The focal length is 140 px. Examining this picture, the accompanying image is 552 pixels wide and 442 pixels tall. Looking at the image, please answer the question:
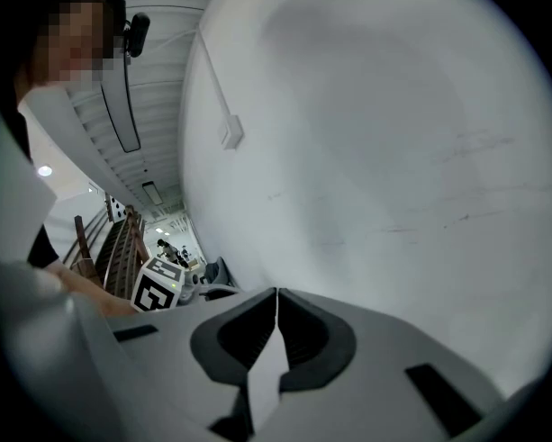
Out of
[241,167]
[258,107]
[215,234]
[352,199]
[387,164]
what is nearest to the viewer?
[387,164]

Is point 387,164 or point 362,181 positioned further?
point 362,181

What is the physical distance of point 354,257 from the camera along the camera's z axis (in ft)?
0.81

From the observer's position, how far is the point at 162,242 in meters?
3.39

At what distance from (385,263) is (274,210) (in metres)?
0.30

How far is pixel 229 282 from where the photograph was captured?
141.8cm

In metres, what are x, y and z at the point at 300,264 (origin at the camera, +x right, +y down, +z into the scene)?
(0.072, 0.129, 0.390)

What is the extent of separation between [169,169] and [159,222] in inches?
113.33

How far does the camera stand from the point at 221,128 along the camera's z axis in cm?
37.9

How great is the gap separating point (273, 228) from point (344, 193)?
0.26 meters

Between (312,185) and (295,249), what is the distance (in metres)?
0.19

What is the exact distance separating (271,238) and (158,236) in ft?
20.88

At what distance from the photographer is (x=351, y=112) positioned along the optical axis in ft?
0.52

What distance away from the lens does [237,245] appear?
0.79 metres

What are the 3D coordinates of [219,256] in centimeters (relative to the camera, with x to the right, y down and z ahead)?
(-64.6, 40.0, 146.1)

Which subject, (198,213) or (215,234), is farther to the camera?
(198,213)

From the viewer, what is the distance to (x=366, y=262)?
0.753ft

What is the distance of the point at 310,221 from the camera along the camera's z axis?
30.9 cm

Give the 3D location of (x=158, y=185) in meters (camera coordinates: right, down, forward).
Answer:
(-2.695, -0.794, 2.494)

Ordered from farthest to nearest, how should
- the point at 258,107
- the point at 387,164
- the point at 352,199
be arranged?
the point at 258,107 > the point at 352,199 > the point at 387,164

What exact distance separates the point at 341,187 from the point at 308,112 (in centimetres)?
15.7

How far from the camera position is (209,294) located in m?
0.22

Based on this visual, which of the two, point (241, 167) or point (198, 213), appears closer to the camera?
point (241, 167)
